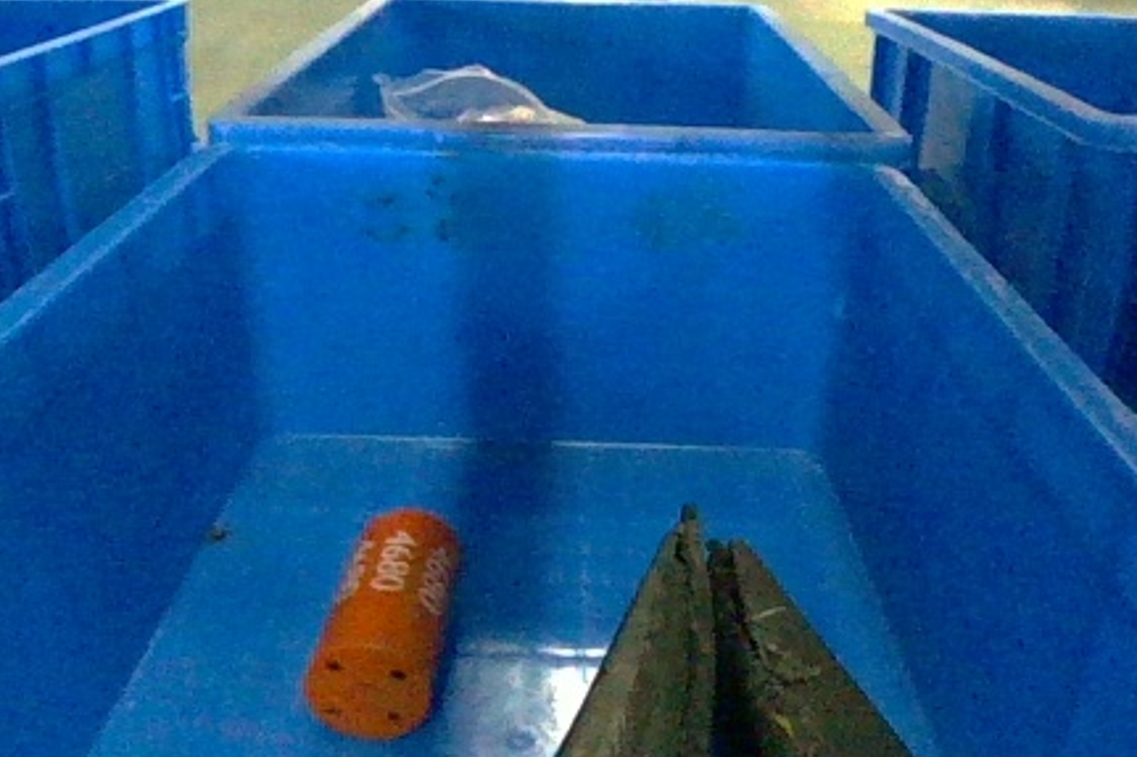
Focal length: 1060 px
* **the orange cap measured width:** 0.040 m
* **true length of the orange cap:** 0.090 m
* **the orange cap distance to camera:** 0.363 m
